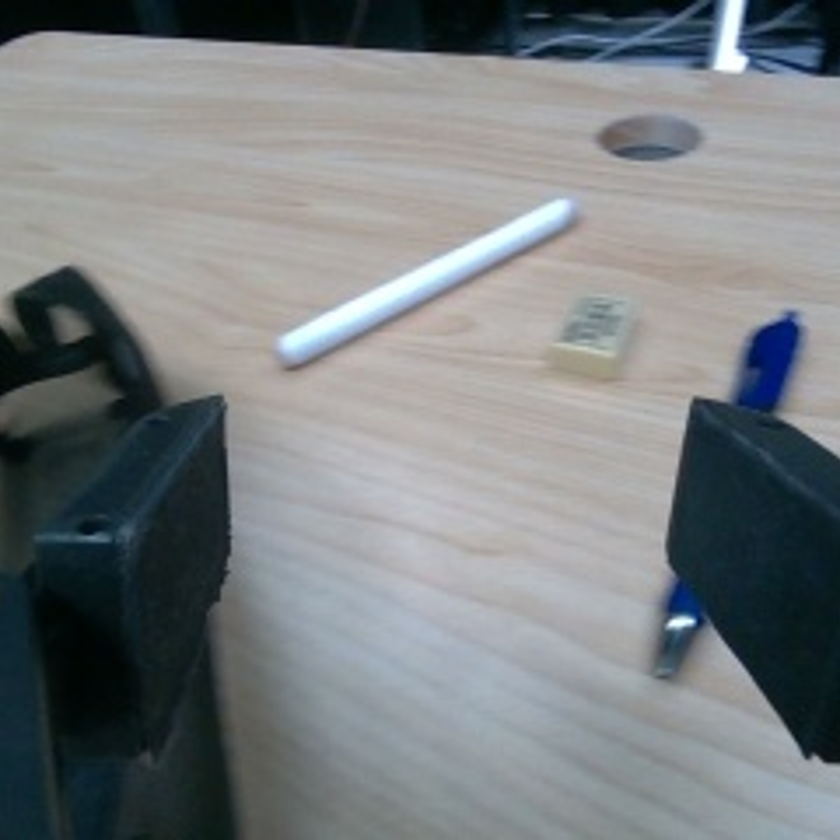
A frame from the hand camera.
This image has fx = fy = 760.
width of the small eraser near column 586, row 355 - 2.1 cm
